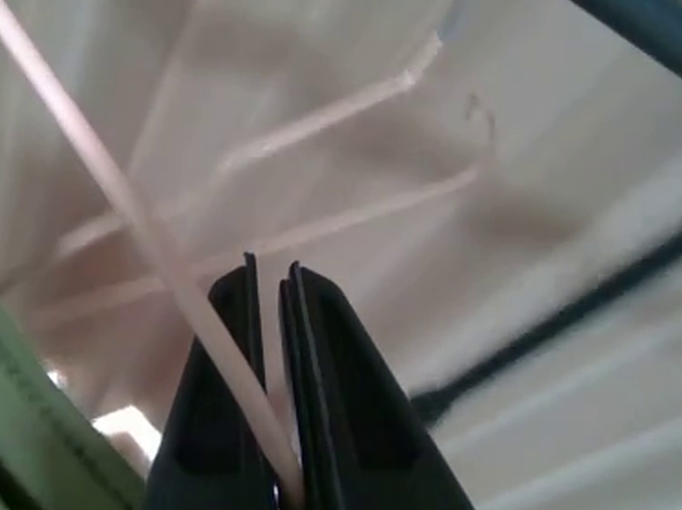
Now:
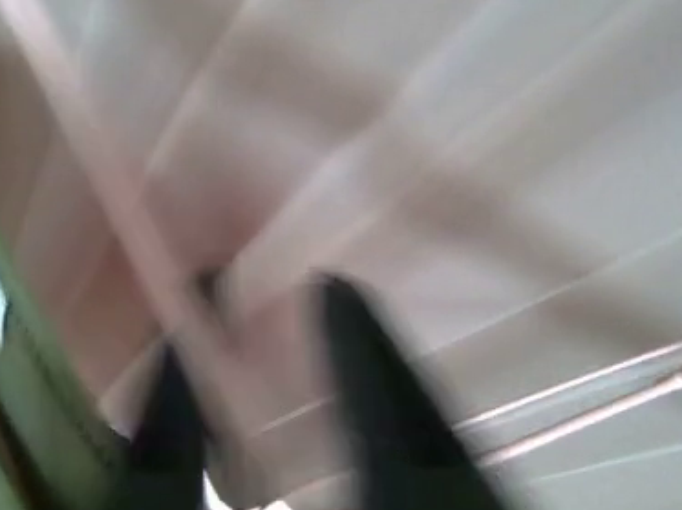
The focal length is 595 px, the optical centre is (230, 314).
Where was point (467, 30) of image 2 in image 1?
out of view
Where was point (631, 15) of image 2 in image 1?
out of view
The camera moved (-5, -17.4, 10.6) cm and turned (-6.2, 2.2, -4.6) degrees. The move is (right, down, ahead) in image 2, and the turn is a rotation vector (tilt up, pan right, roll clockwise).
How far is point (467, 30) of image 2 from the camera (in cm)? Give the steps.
In image 1: out of view, so can't triangulate
Depth ≈ 31.5 cm
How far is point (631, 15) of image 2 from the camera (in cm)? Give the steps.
In image 1: out of view, so can't triangulate
Depth ≈ 29.2 cm
